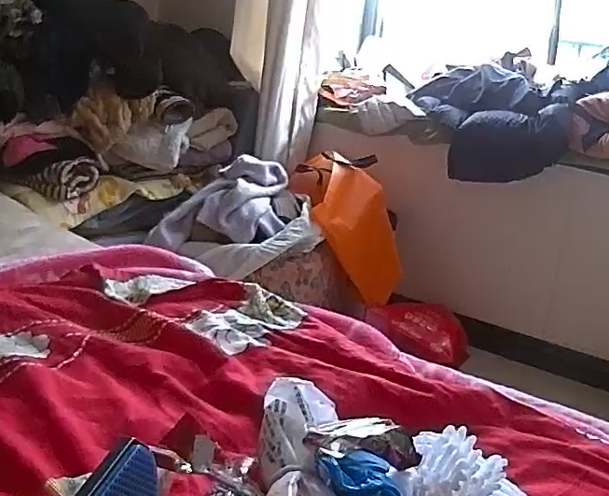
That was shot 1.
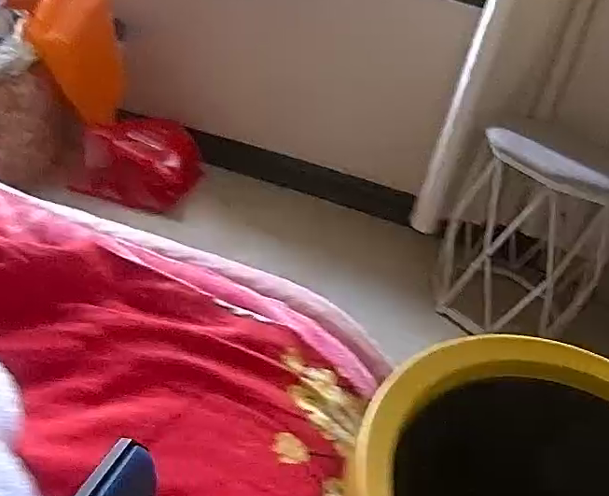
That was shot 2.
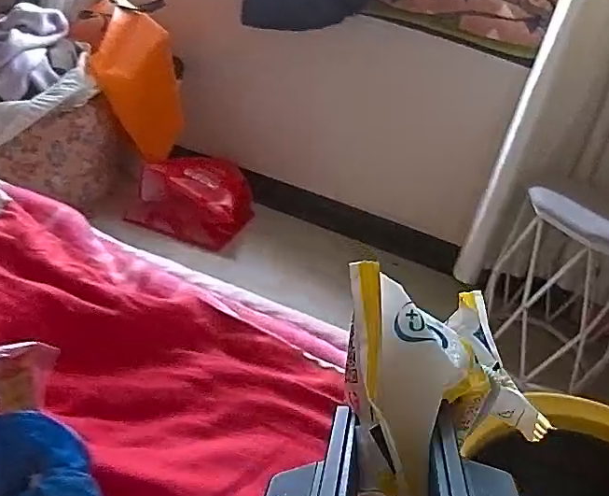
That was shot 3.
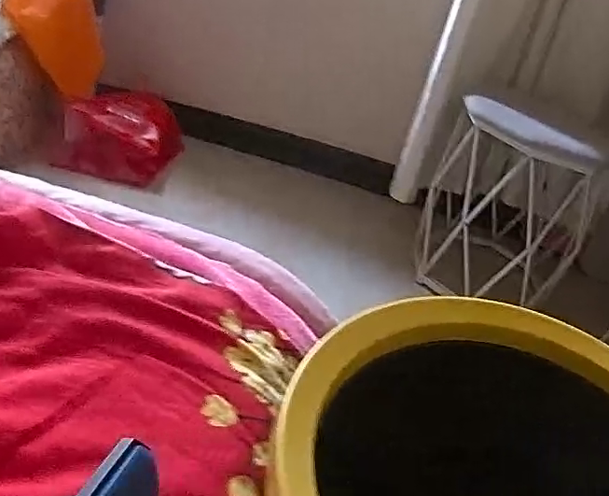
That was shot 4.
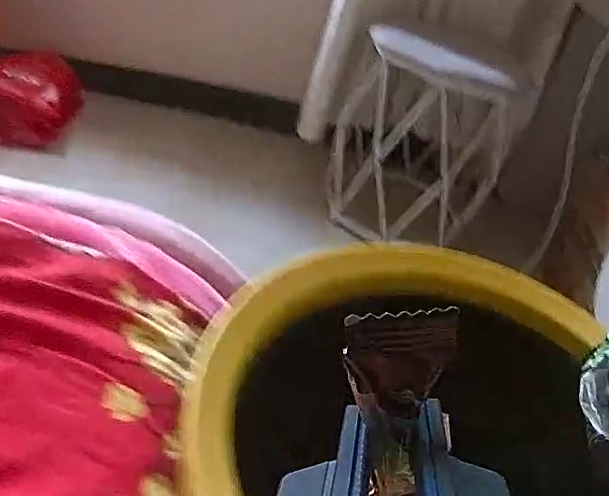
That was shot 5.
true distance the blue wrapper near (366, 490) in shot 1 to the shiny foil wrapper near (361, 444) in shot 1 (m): 0.04
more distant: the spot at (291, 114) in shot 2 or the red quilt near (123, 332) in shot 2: spot at (291, 114) in shot 2
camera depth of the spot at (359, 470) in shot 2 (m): 0.24
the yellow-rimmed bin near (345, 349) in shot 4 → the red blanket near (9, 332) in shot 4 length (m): 0.19
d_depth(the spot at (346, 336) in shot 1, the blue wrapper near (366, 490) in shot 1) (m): 0.35
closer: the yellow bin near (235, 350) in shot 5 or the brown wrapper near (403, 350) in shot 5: brown wrapper
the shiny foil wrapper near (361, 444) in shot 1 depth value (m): 0.32
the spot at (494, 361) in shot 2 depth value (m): 0.34
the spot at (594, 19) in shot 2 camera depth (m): 1.13
